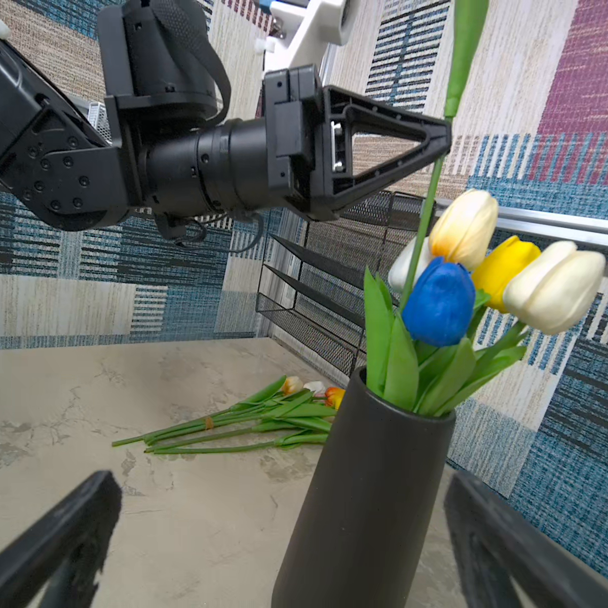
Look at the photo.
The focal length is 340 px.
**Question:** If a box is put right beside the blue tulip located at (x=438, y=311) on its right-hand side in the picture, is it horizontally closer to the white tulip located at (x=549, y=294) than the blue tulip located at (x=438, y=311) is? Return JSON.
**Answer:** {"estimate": "yes"}

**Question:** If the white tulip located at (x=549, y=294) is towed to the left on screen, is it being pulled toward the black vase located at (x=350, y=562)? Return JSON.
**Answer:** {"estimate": "yes"}

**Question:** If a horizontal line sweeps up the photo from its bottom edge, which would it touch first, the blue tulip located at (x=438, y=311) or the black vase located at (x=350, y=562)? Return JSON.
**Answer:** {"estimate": "the black vase"}

